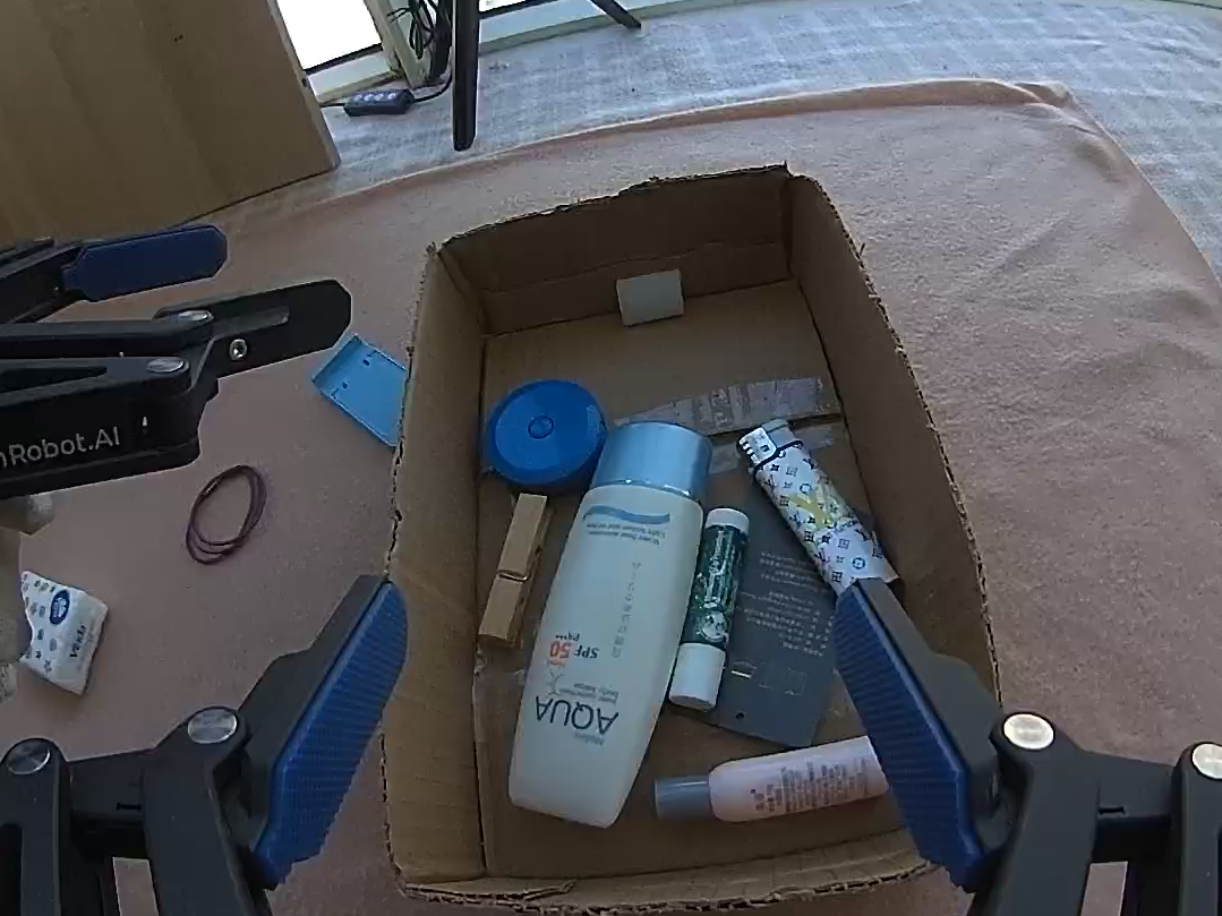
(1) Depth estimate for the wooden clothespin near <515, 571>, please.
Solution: Its depth is about 25 centimeters.
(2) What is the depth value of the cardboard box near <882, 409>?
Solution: About 23 centimeters.
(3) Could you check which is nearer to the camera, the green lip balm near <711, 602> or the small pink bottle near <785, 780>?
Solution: The small pink bottle is closer to the camera.
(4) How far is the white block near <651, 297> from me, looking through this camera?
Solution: 32 centimeters from the camera.
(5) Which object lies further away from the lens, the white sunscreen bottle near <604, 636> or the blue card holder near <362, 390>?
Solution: It would be the blue card holder.
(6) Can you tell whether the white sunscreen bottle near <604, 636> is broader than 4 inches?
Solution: Nope.
